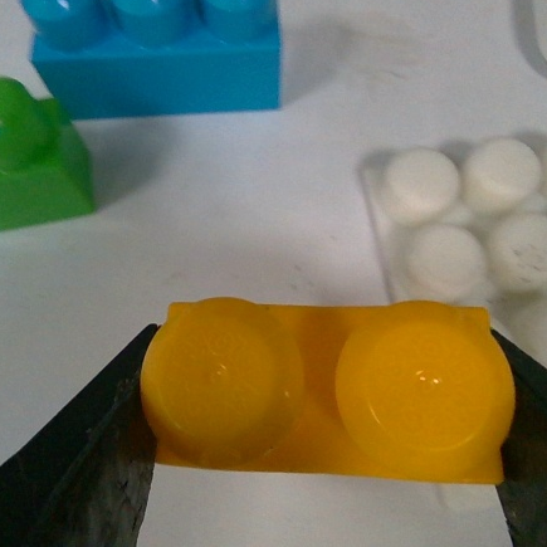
open gripper how much for the yellow block?
[A] 2.8 cm
[B] 1.5 cm
Answer:
A
Estimate the camera's range to the yellow block.
[A] 13.7 cm
[B] 7.3 cm
Answer:
B
Whats the length of the yellow block
[A] 11.0 cm
[B] 5.6 cm
Answer:
B
